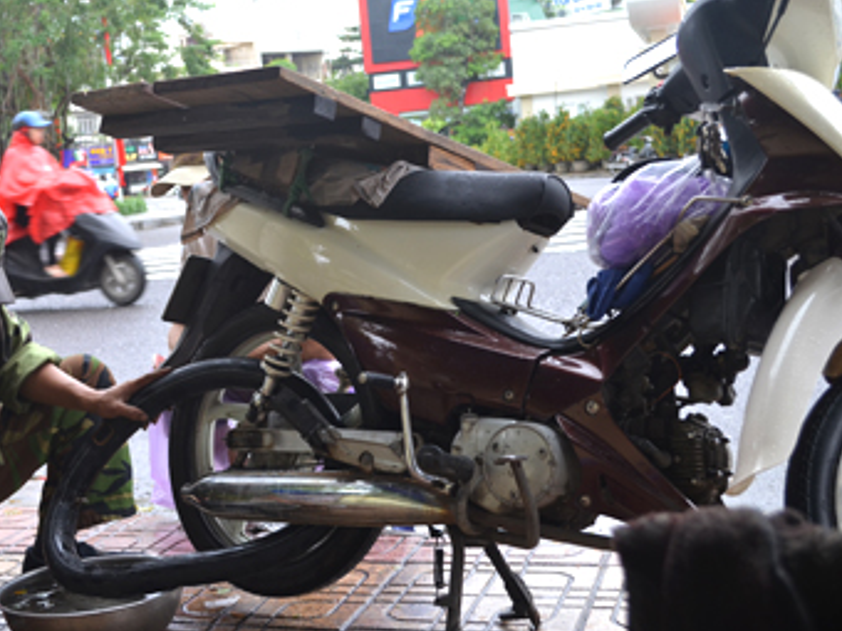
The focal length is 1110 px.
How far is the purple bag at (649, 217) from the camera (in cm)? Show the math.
Endpoints: (593, 262), (712, 172)
Actual size ≈ 35.7 cm
Apparent size = √((712 − 593)² + (262 − 172)²) = 149 px
Distance = focal length × actual size ÷ apparent size = 1110 × 35.7 ÷ 149 = 266.0 cm
